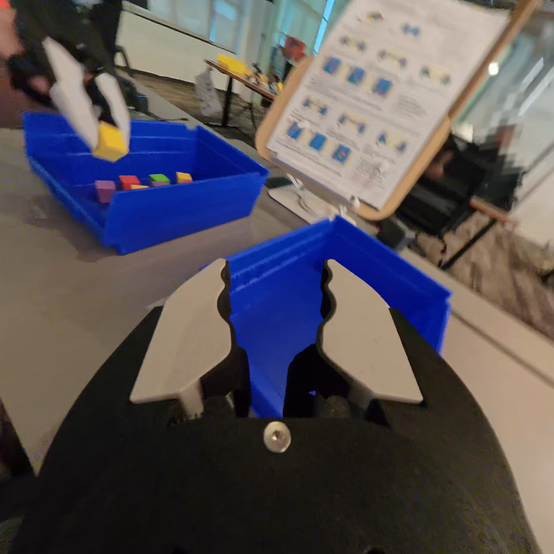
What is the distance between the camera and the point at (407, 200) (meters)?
Approximately 1.957 m.

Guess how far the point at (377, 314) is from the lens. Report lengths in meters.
It's roughly 0.088 m from the lens.

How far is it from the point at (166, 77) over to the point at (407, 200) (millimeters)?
Roughly 5344 mm in a straight line.

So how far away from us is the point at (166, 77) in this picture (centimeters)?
The point at (166, 77) sits about 458.6 cm away.

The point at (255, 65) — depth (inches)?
The point at (255, 65) sits about 104.4 in away.

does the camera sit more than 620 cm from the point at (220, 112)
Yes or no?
No.

